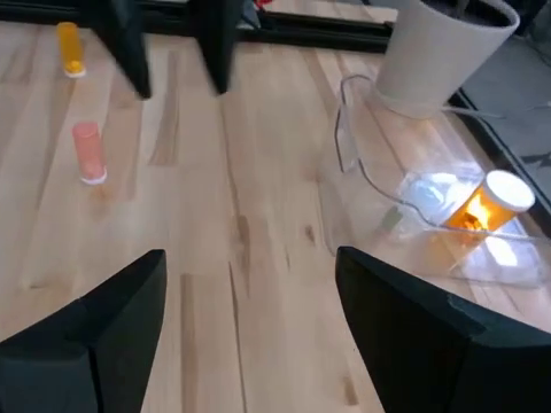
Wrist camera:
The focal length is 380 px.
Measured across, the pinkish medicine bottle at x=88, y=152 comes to 2.5cm.
